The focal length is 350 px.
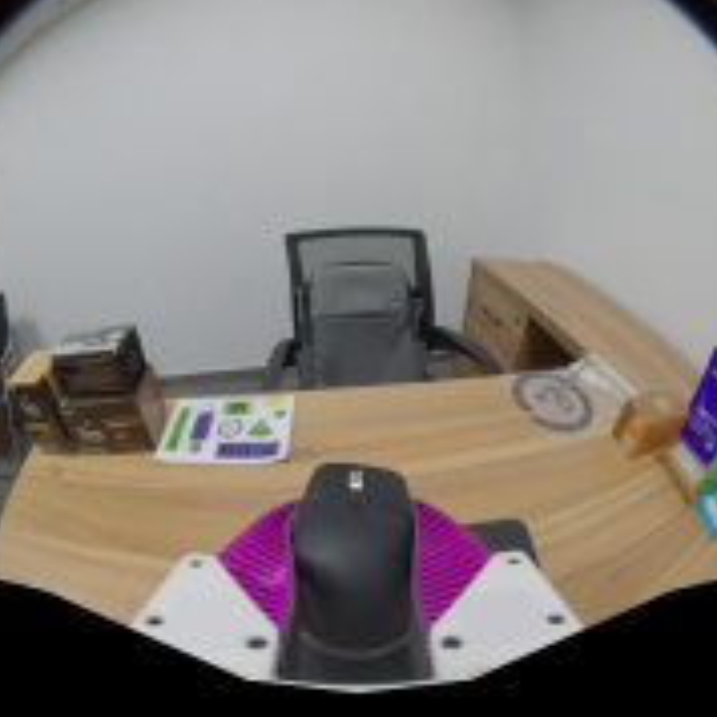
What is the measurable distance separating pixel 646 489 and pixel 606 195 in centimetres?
116.8

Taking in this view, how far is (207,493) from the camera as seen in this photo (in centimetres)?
38.6

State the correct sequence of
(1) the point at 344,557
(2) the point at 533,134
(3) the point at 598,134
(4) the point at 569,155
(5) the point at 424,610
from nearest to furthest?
(5) the point at 424,610 < (1) the point at 344,557 < (3) the point at 598,134 < (4) the point at 569,155 < (2) the point at 533,134

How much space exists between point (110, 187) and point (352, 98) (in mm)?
1167

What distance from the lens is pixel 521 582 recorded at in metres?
0.08

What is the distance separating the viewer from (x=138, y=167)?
1.17 m

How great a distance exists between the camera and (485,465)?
436 mm

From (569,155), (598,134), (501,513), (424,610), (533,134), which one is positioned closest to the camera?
(424,610)

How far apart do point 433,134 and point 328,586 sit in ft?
5.48

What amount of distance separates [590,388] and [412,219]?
1.19m

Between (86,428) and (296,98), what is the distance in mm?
1436

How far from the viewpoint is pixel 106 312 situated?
1.48m

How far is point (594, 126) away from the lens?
913mm

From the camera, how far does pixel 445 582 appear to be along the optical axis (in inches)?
3.37

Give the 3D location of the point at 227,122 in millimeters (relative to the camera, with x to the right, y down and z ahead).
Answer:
(-554, -1010, 1169)

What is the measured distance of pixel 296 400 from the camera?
0.55m

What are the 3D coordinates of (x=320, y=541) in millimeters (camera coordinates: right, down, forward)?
(-13, 63, 110)

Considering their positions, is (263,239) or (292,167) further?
(263,239)

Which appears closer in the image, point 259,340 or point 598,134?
point 598,134

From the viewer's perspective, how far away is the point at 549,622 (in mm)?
58

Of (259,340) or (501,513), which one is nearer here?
(501,513)

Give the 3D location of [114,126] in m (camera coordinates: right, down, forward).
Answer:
(-1.121, -1.090, 1.021)

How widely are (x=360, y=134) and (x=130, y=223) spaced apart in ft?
3.66
